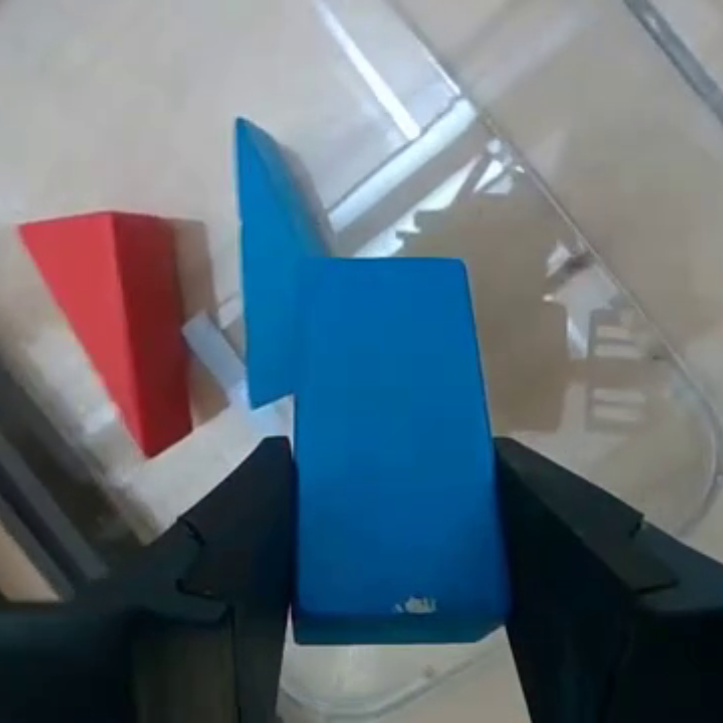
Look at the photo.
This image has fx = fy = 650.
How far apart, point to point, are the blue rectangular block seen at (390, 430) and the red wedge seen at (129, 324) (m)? 0.087 m.
